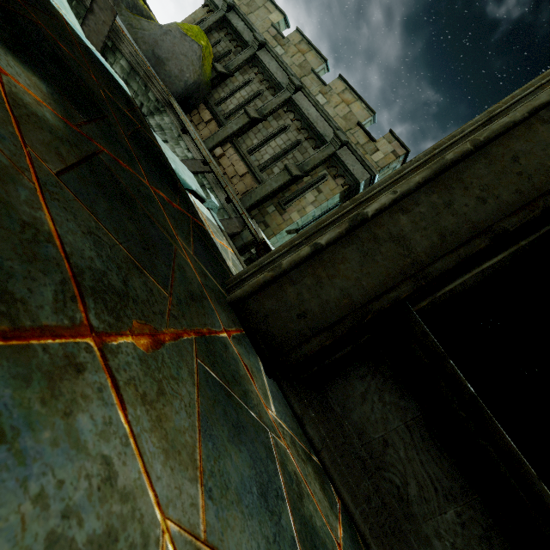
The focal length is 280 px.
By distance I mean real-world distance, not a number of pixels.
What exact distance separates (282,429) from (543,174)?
6.86 feet

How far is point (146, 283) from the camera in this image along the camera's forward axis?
1.06m

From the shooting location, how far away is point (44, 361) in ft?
1.80

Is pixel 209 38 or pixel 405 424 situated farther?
pixel 209 38

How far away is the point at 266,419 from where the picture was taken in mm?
1332

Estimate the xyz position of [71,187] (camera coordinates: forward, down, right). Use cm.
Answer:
(98, -31, -72)

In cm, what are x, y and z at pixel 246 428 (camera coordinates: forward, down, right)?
(110, 61, -12)

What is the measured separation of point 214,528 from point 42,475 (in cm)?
45

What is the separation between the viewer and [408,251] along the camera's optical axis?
5.57 feet

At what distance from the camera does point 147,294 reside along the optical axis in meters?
1.02

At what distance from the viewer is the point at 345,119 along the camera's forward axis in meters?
11.5

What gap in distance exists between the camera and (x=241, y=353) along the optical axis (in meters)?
1.53

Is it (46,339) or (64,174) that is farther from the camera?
(64,174)

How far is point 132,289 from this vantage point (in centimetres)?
96

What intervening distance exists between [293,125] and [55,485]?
538 inches

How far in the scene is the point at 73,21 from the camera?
268cm

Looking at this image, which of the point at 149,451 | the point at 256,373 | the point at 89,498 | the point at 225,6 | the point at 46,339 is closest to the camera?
the point at 89,498

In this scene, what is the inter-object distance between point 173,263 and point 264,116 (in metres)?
13.1

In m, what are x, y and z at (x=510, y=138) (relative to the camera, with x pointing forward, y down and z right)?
(1.69, -0.84, 1.45)

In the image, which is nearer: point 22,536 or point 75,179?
point 22,536

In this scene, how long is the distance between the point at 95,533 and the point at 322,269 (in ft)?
5.04

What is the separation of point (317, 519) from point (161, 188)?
2162 mm

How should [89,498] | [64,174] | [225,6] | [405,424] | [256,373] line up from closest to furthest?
1. [89,498]
2. [64,174]
3. [256,373]
4. [405,424]
5. [225,6]
